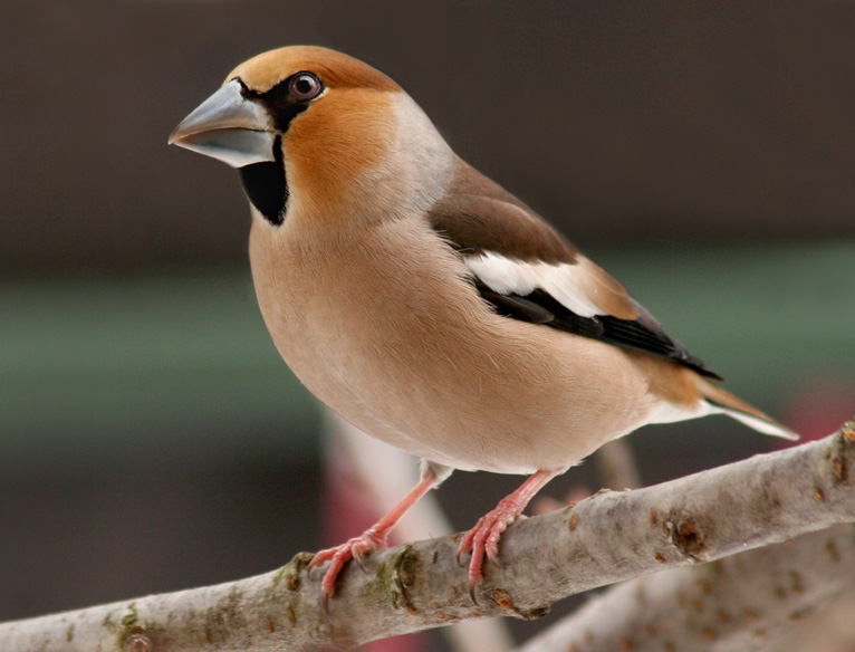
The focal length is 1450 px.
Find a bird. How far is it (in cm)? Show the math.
Location: (432, 291)
Edges: (218, 90), (593, 448)
Span in pixels = √((593 − 218)² + (448 − 90)²) = 518 px
Physical span ≈ 11.8 cm
Depth = focal length × physical span / span in pixels = 1450 × 11.8 / 518 = 33.0 cm
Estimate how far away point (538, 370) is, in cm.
33.3
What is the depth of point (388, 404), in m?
0.323
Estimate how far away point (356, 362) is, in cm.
31.9
